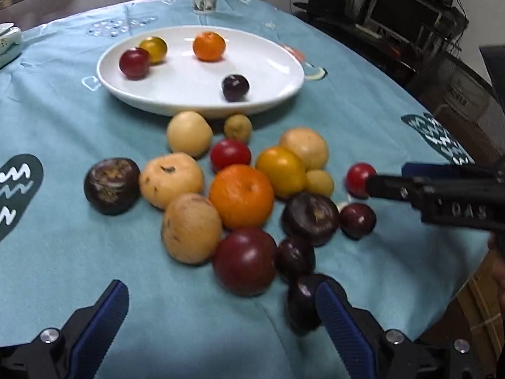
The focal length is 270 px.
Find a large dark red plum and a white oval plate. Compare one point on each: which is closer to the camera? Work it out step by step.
Large dark red plum: at (244, 261), depth ~ 14.3 cm
White oval plate: at (265, 52), depth ~ 33.9 cm
Depths: 14.3 < 33.9
Closer: large dark red plum
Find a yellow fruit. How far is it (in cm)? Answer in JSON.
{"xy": [153, 49], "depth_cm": 29.1}
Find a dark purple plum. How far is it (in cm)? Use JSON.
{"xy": [235, 87], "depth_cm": 25.7}
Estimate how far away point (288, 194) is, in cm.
19.3
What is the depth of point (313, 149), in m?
0.21
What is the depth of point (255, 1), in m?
0.60
